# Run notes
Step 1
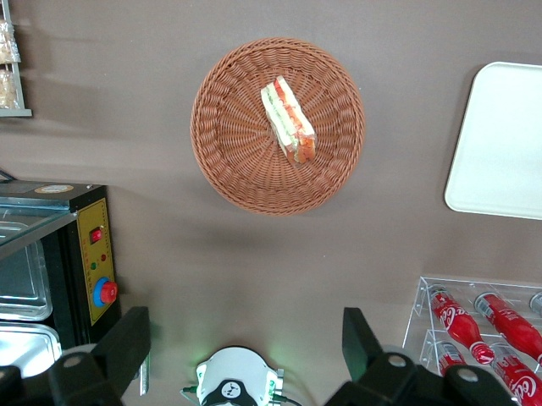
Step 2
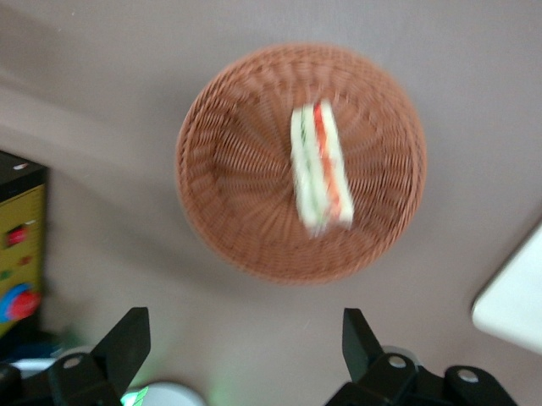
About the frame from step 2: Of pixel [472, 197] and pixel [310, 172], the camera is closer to pixel [310, 172].
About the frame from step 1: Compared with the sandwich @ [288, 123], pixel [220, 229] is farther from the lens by 17.1 cm.
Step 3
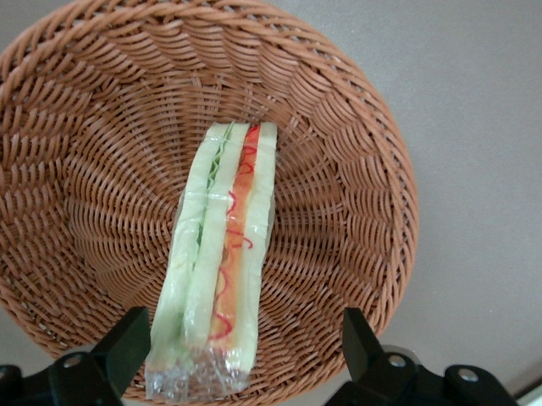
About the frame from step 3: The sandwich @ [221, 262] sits 16.5 cm from the camera.
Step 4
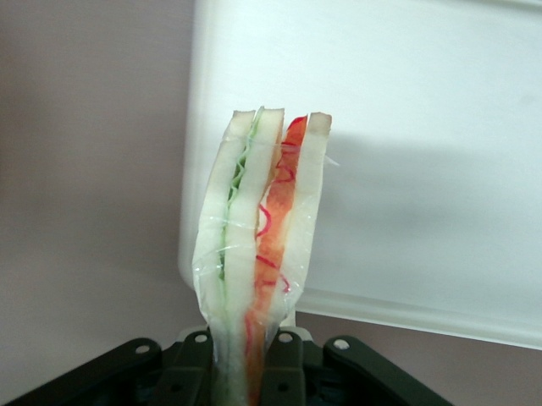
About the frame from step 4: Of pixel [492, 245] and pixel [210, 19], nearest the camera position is pixel [210, 19].
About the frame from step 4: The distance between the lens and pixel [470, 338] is 31.4 cm.
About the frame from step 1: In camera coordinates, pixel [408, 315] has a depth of 70.6 cm.
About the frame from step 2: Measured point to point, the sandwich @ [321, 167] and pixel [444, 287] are 30.1 cm apart.
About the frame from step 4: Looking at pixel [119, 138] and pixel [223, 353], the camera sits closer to pixel [223, 353].
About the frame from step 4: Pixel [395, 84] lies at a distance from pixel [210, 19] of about 14.2 cm.
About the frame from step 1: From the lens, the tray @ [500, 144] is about 59.3 cm away.
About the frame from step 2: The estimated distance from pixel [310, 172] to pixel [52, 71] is 35.2 cm.
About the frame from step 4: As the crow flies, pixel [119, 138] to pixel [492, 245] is 32.6 cm.
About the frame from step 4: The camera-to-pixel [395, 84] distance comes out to 24.1 cm.
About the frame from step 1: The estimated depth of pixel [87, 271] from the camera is 58.9 cm.
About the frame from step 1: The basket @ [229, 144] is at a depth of 60.4 cm.
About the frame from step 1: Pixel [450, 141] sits 59.6 cm from the camera.
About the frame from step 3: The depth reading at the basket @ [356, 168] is 21.8 cm.
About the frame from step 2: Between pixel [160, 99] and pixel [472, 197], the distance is 42.5 cm.
